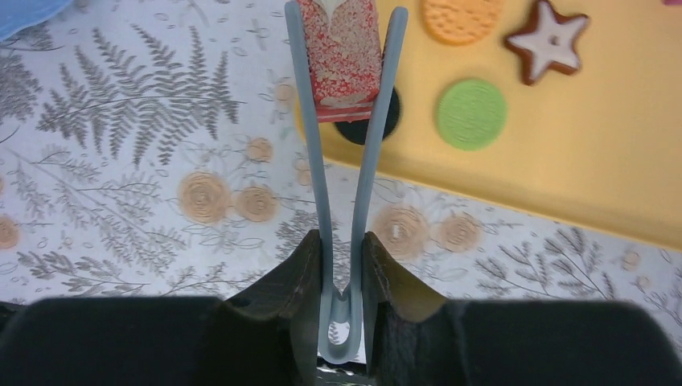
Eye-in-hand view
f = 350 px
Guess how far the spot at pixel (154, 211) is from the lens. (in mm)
roughly 264 mm
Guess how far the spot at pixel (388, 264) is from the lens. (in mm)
roughly 103 mm
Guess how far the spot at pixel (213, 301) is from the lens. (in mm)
roughly 34 mm
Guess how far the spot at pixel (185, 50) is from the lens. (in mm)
roughly 241 mm
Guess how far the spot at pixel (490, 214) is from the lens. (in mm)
roughly 243 mm
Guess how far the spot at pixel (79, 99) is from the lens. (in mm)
roughly 254 mm
